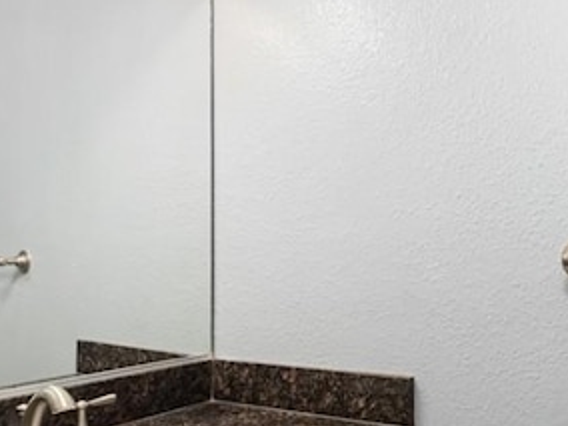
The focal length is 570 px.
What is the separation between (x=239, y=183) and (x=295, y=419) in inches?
20.5

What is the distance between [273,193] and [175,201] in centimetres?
23

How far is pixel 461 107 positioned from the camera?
1002 millimetres

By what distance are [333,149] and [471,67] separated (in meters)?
0.30

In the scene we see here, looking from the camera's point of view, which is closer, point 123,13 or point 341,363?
point 341,363

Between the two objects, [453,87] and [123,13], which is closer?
[453,87]

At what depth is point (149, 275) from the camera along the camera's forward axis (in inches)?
50.9

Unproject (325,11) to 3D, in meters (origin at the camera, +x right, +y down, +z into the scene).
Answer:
(0.09, -0.40, 1.18)

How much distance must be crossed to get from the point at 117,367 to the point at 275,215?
0.45 m

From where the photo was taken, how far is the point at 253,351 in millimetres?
1246

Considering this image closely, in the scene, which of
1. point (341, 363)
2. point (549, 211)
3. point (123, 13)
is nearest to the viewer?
point (549, 211)

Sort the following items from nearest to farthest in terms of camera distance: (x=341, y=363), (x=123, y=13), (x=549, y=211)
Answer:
(x=549, y=211) → (x=341, y=363) → (x=123, y=13)

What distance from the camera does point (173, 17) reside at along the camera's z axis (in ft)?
4.46

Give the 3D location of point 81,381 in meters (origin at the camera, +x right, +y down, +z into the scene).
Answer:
(-0.37, 0.32, 1.12)

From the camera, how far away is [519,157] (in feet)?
3.06

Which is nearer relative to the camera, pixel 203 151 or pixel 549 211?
pixel 549 211

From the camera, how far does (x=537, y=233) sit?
2.96ft

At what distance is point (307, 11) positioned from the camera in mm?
1212

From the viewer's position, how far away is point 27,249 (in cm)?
114

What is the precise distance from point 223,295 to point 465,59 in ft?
2.34

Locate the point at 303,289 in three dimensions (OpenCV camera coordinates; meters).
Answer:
(0.04, 0.16, 1.17)

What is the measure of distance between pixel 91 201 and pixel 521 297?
34.1 inches

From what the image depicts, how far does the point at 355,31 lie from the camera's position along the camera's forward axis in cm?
114
